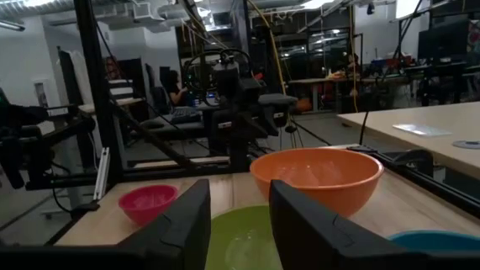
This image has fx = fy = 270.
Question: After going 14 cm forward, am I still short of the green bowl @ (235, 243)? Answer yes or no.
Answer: yes

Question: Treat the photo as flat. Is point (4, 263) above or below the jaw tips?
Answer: below

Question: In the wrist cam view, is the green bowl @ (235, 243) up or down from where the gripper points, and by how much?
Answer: down 20.9 cm

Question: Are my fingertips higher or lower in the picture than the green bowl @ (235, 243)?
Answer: higher

